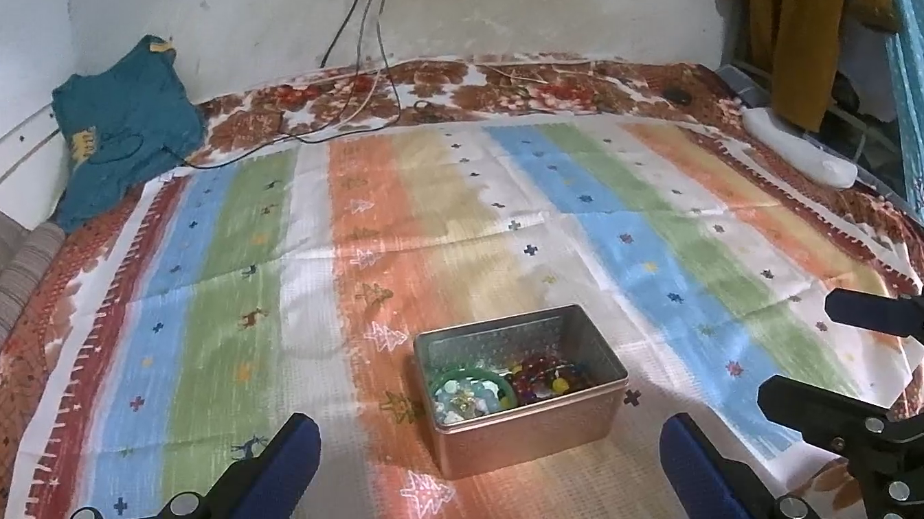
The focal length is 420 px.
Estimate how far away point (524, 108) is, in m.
0.939
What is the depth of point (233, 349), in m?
0.363
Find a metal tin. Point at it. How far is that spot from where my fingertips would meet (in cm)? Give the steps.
Where the fingertips would meet: at (488, 411), depth: about 13.1 cm
Metal tin: at (479, 445), depth: about 27.0 cm
Forward = object depth - fingertip depth = 27.0 - 13.1 = 13.9 cm
Right of the fingertips: about -0.6 cm
Down from the fingertips: about 6.1 cm
Distance = sqrt(forward^2 + right^2 + down^2) = sqrt(13.9^2 + (-0.6)^2 + 6.1^2) = 15.2 cm
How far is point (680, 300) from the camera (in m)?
0.455
